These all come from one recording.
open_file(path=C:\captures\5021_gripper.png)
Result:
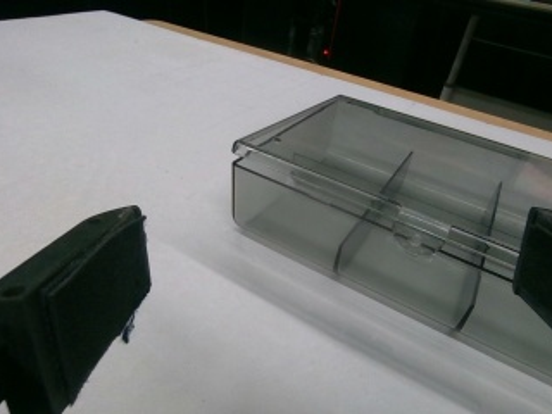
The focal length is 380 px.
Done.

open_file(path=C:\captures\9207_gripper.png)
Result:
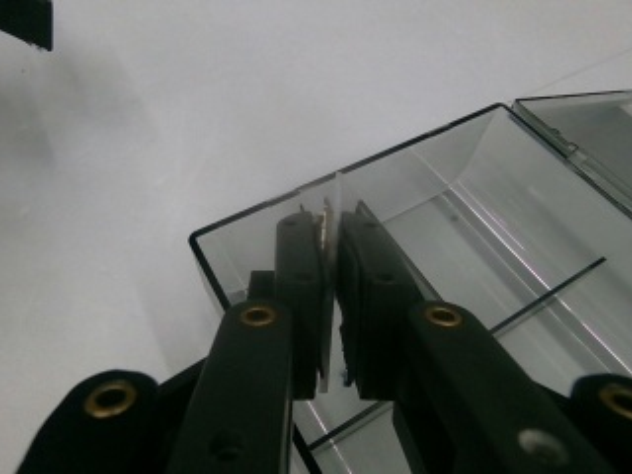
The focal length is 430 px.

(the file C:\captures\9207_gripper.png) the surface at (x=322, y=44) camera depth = 24.5 centimeters
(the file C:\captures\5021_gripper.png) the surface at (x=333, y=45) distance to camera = 176.7 centimeters
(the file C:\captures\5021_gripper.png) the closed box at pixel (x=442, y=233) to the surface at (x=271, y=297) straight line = 8.1 centimeters
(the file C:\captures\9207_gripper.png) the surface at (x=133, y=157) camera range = 19.0 centimeters
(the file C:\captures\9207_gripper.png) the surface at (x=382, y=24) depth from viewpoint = 25.9 centimeters
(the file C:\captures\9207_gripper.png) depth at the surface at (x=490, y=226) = 18.3 centimeters
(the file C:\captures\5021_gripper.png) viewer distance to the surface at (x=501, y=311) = 13.9 centimeters
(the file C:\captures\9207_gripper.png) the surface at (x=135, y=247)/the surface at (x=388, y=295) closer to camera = The surface at (x=388, y=295)
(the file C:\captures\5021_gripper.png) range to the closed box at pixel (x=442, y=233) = 13.4 centimeters
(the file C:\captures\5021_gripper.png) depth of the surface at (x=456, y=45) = 142.8 centimeters
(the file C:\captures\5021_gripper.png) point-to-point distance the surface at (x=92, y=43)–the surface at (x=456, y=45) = 141.2 centimeters
